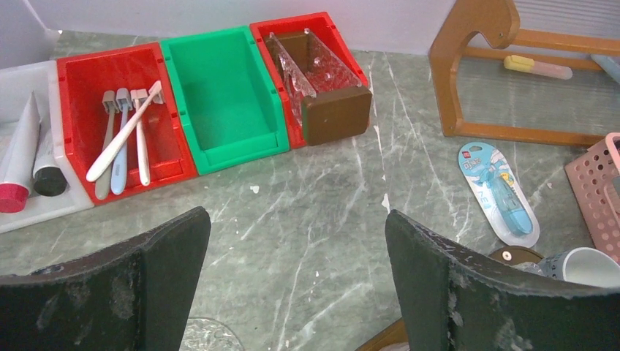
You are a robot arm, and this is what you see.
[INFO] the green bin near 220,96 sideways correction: 5.1 in left
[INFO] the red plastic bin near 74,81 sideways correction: 11.2 in left
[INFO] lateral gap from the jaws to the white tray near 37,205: 11.4 in left
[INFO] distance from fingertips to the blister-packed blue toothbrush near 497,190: 15.7 in
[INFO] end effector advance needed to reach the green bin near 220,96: 12.3 in
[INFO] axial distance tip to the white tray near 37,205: 4.2 in
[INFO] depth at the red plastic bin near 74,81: 15.1 in
